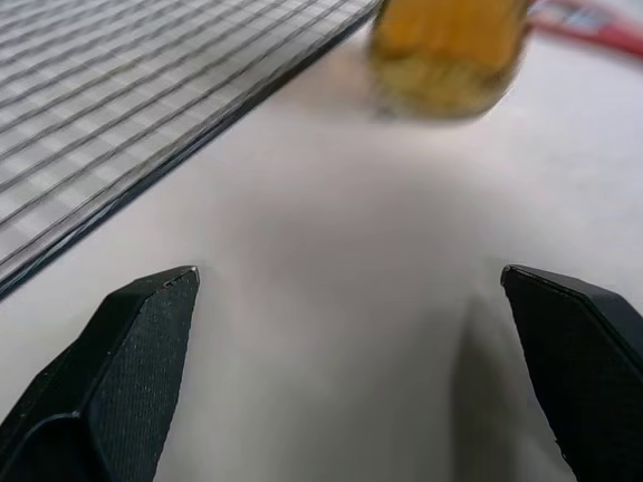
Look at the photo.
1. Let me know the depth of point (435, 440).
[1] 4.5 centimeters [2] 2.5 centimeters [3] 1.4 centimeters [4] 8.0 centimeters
4
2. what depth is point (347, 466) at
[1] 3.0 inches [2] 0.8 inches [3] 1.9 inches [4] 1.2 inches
1
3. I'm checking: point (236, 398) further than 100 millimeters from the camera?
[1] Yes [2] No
2
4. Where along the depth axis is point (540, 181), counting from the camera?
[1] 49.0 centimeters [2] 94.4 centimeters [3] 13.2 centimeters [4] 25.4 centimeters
3
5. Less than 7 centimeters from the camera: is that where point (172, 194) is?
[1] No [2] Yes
1
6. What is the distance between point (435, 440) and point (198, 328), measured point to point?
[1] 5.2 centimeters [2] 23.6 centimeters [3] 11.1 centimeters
1
